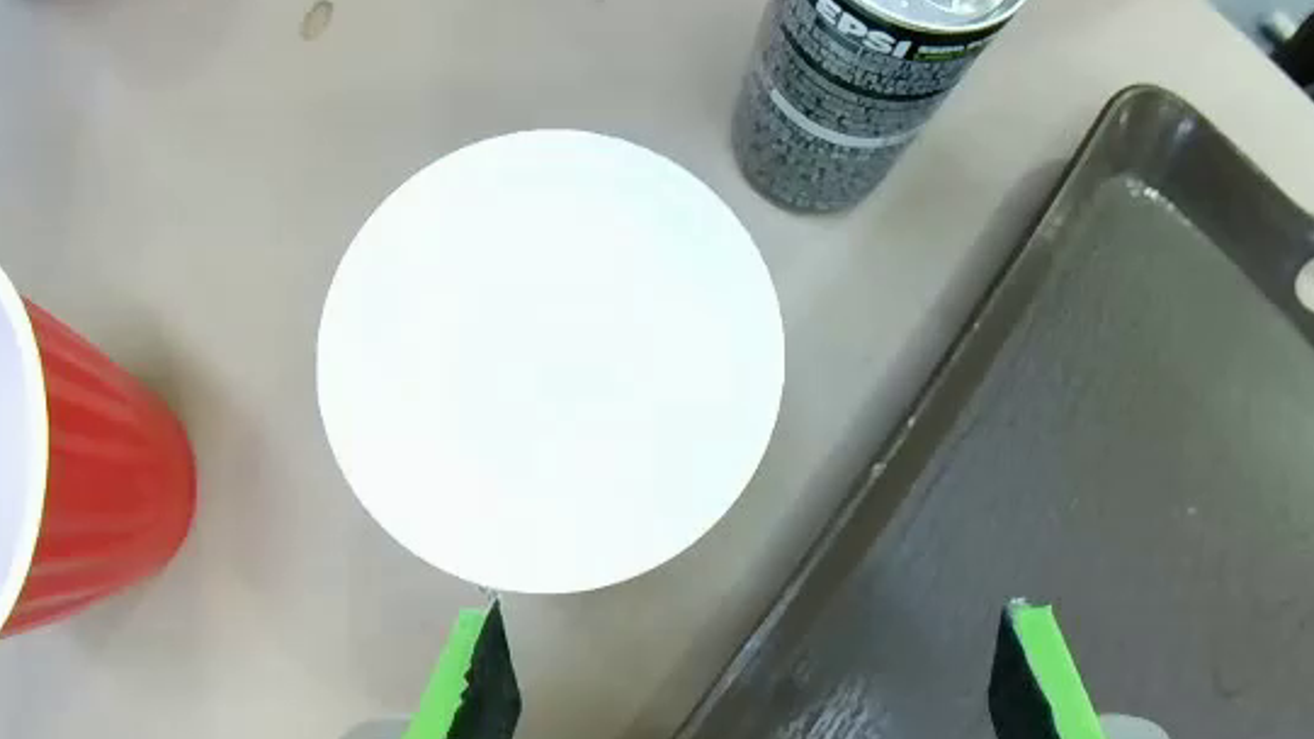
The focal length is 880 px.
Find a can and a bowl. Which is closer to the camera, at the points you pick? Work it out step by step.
Can: pixel (890, 10), depth ~ 16.2 cm
Bowl: pixel (550, 365), depth ~ 21.3 cm
Comparison: 16.2 < 21.3
Answer: can
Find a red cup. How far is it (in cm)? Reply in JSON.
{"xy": [52, 472], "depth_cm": 13.7}
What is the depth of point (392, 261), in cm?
20.4
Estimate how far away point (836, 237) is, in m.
0.271
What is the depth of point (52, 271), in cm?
23.8
